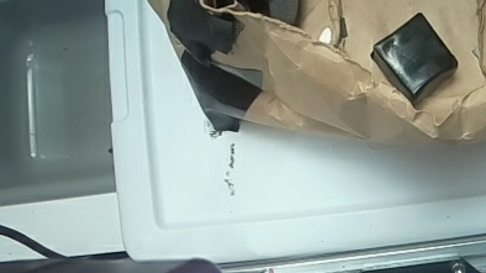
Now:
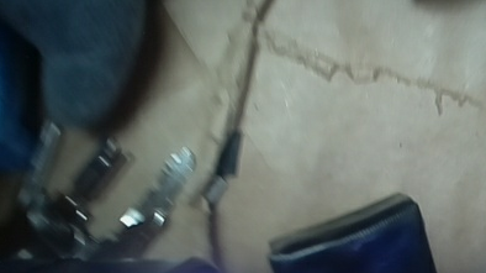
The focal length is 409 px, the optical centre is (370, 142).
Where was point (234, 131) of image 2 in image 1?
[341, 17]
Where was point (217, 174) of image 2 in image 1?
[340, 36]
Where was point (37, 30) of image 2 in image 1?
out of view
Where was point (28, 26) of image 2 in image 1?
out of view
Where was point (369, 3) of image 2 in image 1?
out of view
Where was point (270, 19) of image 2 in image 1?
out of view
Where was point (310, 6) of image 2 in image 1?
out of view
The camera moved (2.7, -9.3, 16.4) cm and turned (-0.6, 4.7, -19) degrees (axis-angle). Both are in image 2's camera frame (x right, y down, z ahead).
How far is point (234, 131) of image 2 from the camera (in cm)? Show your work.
In image 1: (341, 17)
Lens distortion: small
Without the rotation = (341, 17) rotated by (0.6, -4.7, 19) degrees = (351, 4)
Shift in y = 4 - 131 = -127 px
Pixels from centre = 4 - 142 = -138 px
Depth = (focal length * move down - pixels from centre * move ahead) / shift = (409 * (-9.3) - (-138) * 16.4) / (-127) = (-3803.7 - (-2263.2)) / (-127) = -1540.5 / (-127) = 12.1 cm
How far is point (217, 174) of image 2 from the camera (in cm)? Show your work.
In image 1: (340, 36)
Lens distortion: small
Without the rotation = (340, 36) rotated by (0.6, -4.7, 19) degrees = (344, 21)
Shift in y = 21 - 174 = -153 px
Pixels from centre = 21 - 142 = -121 px
Depth = (focal length * move down - pixels from centre * move ahead) / shift = (409 * (-9.3) - (-121) * 16.4) / (-153) = (-3803.7 - (-1984.4)) / (-153) = -1819.3 / (-153) = 11.9 cm
